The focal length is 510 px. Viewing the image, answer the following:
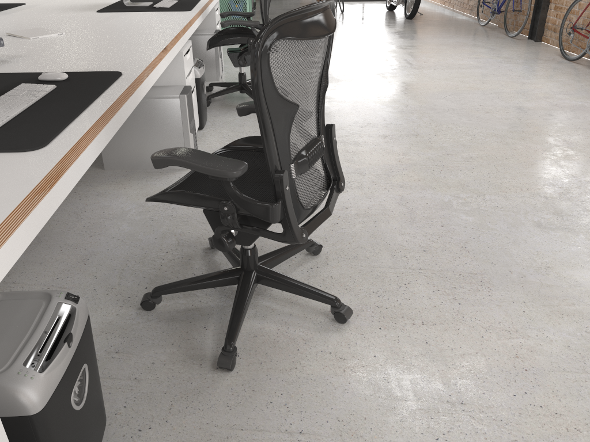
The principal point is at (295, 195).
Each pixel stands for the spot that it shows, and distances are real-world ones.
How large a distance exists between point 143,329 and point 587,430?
4.68 feet

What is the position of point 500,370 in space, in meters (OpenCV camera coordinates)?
(0.66, 0.56, 1.64)

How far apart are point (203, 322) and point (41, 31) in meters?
2.02

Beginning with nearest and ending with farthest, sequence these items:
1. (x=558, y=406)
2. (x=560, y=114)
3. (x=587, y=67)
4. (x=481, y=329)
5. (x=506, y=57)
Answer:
(x=558, y=406) < (x=481, y=329) < (x=560, y=114) < (x=587, y=67) < (x=506, y=57)

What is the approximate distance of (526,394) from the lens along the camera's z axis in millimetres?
1550

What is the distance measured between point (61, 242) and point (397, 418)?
1676mm

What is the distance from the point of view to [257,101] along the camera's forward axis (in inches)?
51.6

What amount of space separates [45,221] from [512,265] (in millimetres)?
1813

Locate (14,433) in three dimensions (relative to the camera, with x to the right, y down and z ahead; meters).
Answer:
(-0.58, 0.49, 1.05)

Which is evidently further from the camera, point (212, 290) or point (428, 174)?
point (428, 174)

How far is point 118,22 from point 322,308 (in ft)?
7.76

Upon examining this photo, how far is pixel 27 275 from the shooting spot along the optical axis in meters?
2.11

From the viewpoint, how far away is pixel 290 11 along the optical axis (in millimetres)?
1288

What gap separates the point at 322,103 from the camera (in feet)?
5.54

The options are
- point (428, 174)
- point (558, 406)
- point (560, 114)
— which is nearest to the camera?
point (558, 406)

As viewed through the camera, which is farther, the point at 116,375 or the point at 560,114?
the point at 560,114

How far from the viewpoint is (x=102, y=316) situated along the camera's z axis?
1.88 metres

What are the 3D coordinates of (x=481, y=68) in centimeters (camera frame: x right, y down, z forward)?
(199, -136, 544)

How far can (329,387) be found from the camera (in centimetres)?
158

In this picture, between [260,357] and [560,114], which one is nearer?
[260,357]

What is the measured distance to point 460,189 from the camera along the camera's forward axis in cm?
282

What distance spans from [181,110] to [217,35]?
175cm

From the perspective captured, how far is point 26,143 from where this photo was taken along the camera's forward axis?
1.31m
